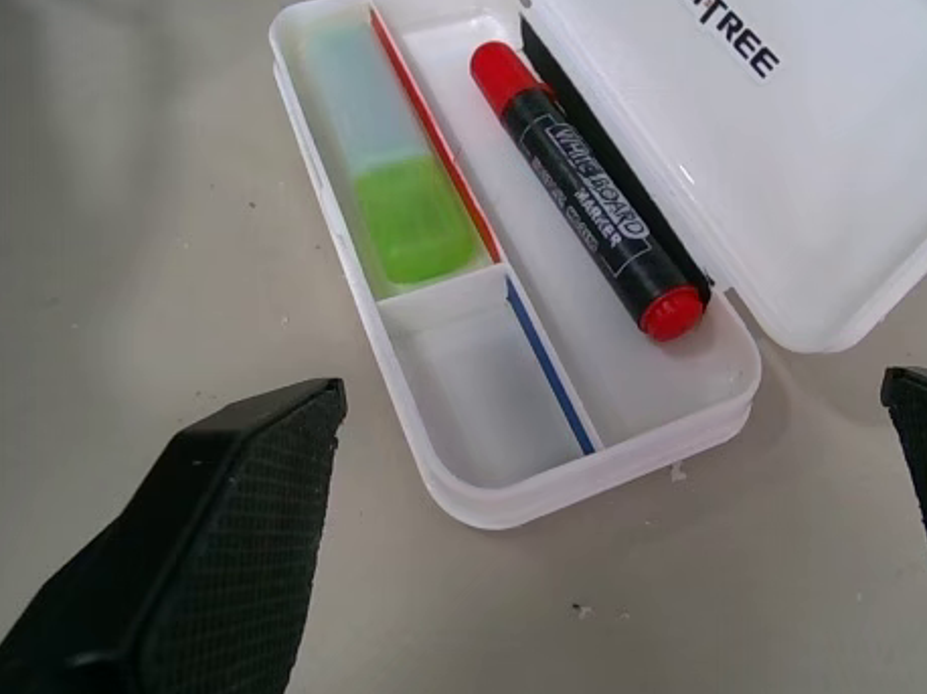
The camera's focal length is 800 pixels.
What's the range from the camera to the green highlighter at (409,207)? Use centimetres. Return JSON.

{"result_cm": 22.1}

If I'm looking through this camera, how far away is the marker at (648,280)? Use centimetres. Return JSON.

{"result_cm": 20.2}

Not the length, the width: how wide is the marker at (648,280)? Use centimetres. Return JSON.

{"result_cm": 1.6}

